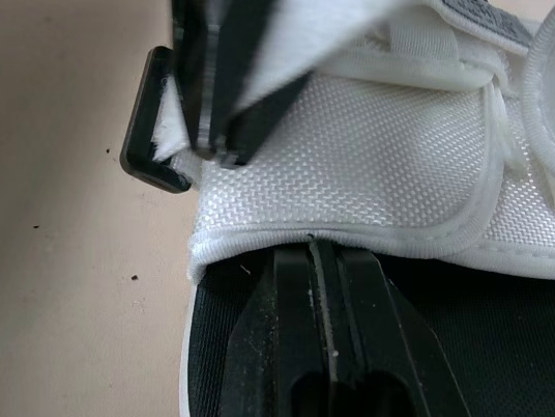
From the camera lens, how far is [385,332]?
0.200 ft

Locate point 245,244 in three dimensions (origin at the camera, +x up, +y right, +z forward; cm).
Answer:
(-0.7, -0.7, 8.4)

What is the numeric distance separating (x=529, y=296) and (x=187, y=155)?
9.4 cm

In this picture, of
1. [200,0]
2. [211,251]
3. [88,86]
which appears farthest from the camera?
[88,86]

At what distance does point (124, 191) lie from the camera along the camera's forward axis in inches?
5.20

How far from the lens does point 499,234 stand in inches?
3.74

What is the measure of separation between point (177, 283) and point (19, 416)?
1.87 inches

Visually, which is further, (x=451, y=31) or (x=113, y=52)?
(x=113, y=52)

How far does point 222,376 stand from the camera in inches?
3.30

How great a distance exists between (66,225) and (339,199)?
86mm

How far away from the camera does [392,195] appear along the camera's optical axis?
0.086m

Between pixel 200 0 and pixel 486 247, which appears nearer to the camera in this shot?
pixel 200 0

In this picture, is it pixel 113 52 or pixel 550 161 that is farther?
pixel 113 52

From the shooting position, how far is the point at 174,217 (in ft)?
0.423

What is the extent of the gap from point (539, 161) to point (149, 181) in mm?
94

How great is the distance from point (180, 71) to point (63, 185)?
0.086m

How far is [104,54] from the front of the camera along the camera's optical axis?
16.8 centimetres

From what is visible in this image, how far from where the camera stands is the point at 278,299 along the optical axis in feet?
0.218

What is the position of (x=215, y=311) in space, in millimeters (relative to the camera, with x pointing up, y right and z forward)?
(-23, -14, 90)

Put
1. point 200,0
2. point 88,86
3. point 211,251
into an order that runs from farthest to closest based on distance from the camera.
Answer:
point 88,86, point 211,251, point 200,0

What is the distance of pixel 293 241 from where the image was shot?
8.2 cm

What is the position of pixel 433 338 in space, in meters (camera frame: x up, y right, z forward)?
(-0.021, 0.025, 0.064)
